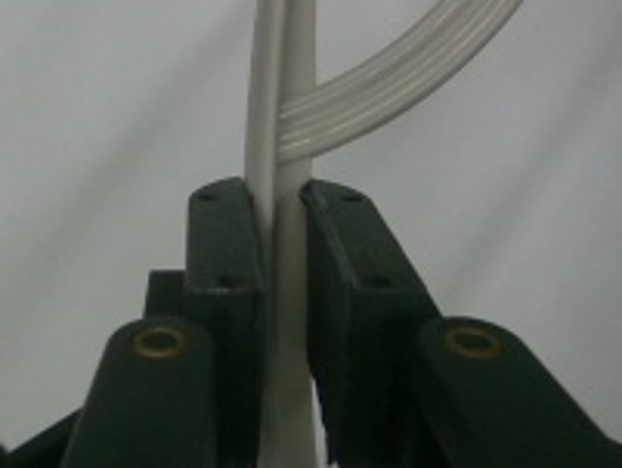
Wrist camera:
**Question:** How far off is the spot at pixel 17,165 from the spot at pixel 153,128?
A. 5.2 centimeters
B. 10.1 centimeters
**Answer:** A. 5.2 centimeters

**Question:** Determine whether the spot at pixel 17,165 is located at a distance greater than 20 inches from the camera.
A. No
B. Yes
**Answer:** A. No

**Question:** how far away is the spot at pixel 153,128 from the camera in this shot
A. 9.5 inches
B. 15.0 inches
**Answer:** A. 9.5 inches

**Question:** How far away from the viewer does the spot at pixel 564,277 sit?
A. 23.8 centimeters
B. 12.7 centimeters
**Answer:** A. 23.8 centimeters

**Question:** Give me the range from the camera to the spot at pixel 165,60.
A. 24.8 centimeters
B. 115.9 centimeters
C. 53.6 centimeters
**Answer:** A. 24.8 centimeters

